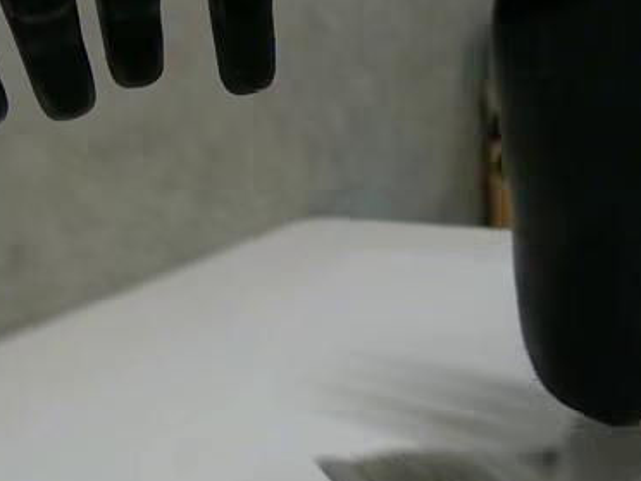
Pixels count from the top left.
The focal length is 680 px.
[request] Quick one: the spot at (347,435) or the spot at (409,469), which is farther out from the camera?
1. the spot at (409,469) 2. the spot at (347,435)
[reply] 2
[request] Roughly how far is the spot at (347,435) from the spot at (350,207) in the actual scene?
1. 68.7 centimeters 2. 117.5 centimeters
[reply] 1
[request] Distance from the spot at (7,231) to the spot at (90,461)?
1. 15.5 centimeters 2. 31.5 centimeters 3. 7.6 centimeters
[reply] 2
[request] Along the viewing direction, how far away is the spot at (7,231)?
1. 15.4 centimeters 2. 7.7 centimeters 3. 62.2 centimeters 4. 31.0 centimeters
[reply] 3
